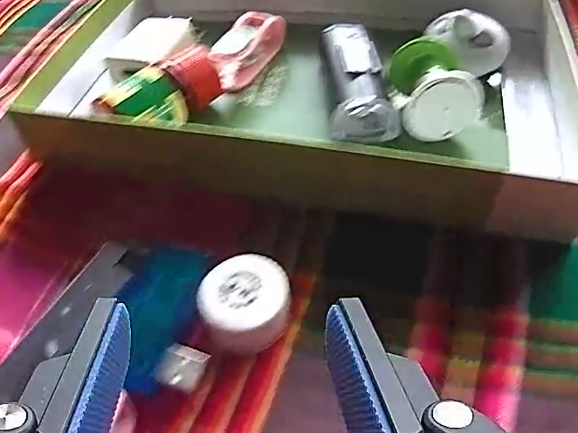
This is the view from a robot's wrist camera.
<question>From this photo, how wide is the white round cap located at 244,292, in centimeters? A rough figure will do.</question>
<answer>3</answer>
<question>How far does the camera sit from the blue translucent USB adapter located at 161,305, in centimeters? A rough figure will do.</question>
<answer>17</answer>
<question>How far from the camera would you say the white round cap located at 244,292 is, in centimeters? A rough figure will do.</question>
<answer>17</answer>
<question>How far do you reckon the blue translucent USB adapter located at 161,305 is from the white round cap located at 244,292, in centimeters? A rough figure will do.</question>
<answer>3</answer>
